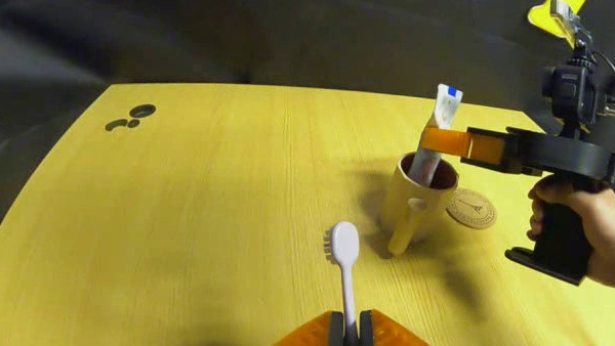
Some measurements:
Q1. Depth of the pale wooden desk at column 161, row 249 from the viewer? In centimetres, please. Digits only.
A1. 35.4

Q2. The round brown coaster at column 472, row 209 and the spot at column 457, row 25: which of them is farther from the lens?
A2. spot at column 457, row 25

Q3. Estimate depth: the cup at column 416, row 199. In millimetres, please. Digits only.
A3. 324

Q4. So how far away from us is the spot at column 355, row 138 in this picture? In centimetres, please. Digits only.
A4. 58.4

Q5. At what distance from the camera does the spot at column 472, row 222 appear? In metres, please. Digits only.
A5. 0.436

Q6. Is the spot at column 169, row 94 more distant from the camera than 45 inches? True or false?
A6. false

